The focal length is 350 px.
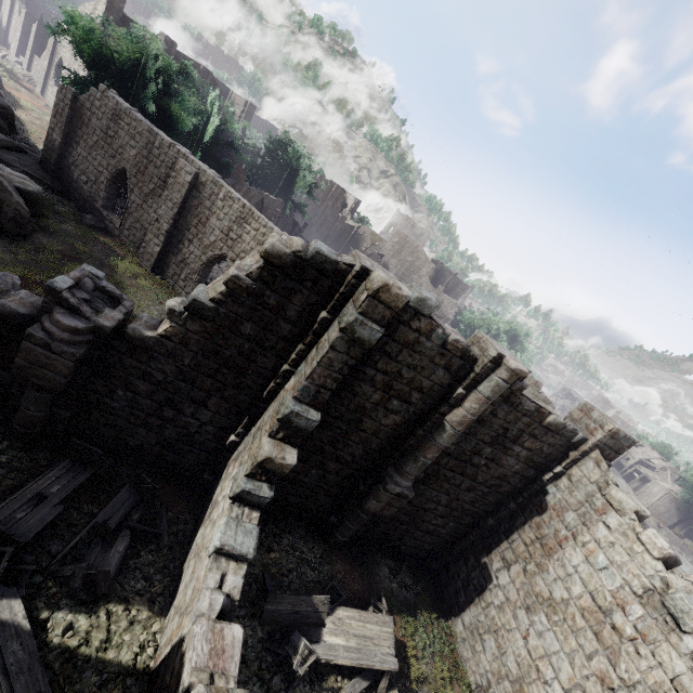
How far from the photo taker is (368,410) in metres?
9.73

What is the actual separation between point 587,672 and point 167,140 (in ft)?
86.1

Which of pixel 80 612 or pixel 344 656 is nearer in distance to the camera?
pixel 80 612

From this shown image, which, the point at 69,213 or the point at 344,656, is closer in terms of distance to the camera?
the point at 344,656

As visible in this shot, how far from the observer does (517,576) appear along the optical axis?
1078cm

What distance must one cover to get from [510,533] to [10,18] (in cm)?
7307

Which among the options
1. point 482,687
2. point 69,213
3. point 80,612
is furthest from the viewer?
point 69,213

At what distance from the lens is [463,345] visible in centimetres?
891

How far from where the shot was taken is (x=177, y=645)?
5.99 m

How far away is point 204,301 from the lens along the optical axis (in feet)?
25.3

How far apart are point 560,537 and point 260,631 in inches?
344

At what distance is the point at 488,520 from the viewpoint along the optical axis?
12.1 m

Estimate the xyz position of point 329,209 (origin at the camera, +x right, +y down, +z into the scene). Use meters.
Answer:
(-3.39, -27.65, 69.94)

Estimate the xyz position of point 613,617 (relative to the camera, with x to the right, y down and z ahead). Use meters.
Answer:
(6.55, 6.66, 8.51)

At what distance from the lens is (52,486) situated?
306 inches

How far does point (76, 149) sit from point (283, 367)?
2281cm

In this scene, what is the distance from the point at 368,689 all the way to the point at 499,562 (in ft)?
18.0

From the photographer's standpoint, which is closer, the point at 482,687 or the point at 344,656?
the point at 344,656

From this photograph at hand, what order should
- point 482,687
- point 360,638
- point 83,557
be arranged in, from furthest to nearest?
point 482,687 > point 360,638 > point 83,557

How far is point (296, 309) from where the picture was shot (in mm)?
8102

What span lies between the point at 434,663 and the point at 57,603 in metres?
10.0

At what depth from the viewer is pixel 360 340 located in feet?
23.9

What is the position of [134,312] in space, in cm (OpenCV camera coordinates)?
(-962, -155, 1574)
